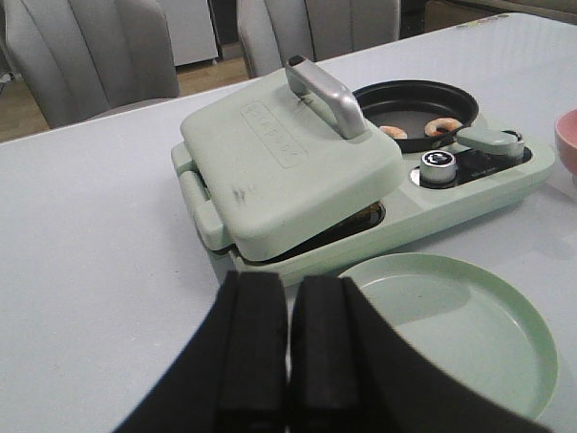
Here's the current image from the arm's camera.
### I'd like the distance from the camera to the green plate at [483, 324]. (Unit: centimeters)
38.7 cm

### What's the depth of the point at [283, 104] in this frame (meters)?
0.497 m

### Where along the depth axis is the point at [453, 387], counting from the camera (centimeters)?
7.2 cm

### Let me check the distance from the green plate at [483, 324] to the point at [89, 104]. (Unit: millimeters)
1546 mm

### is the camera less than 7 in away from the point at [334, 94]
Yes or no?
no

